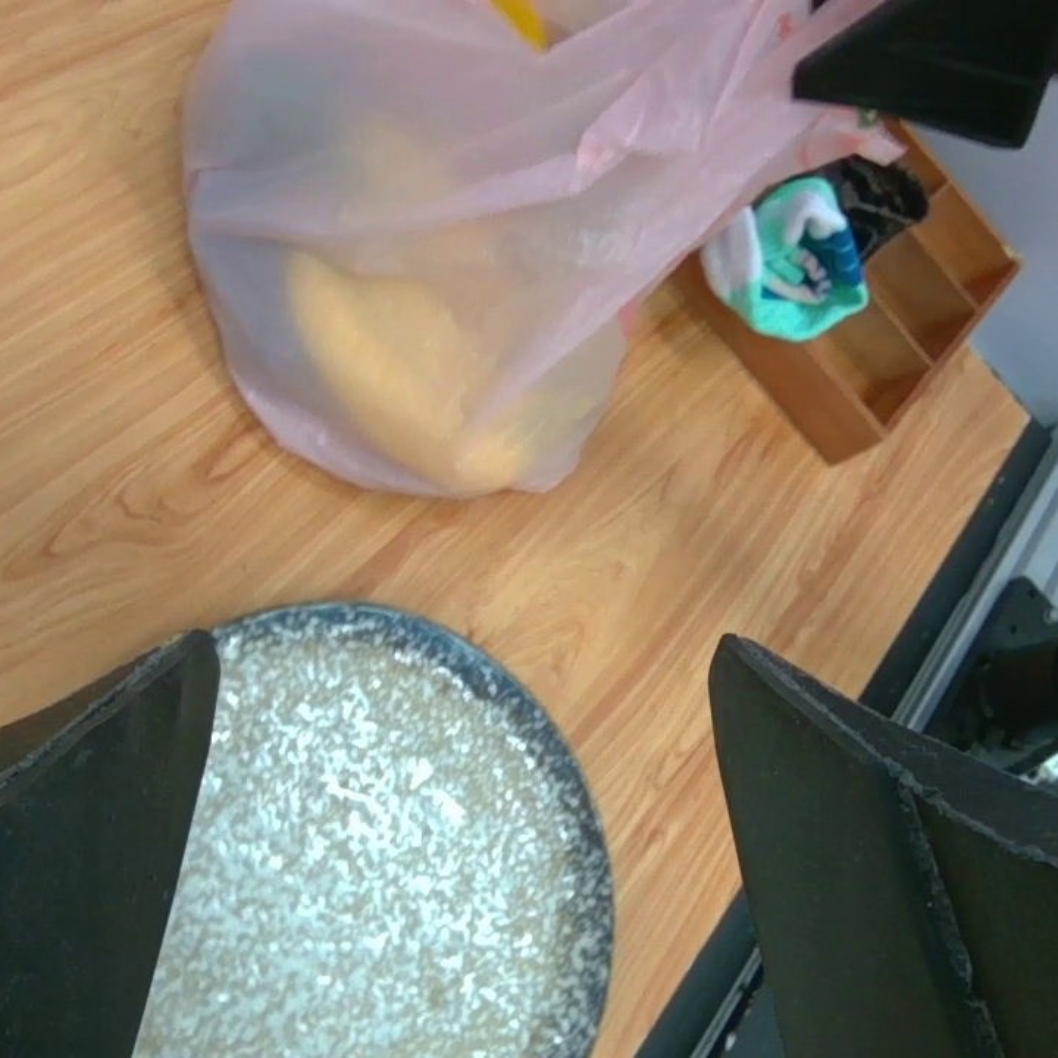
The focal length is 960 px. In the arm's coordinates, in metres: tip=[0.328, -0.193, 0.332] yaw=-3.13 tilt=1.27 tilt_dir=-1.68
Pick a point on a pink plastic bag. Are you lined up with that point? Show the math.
Pink plastic bag: at (456, 185)
Spot straight below the gripper: (209, 822)
Offset right in the image ≈ 0.055 m
Offset up in the image ≈ 0.241 m
Image right, in the arm's axes = (cos(yaw), sin(yaw)) = (cos(-3.13), sin(-3.13)) = (-1.000, -0.012)
Image up, in the arm's axes = (-sin(yaw), cos(yaw)) = (0.012, -1.000)
Move = offset right × image right + offset up × image up = 0.055 × (-1.000, -0.012) + 0.241 × (0.012, -1.000) = (-0.052, -0.242) m
Goal = tip + move = (0.328, -0.193) + (-0.052, -0.242) = (0.276, -0.435) m
Distance to move = √((-0.052)² + (-0.242)²) = 0.248 m
Lined up (within 0.02 m)? 0.248 ≥ 0.02, so no
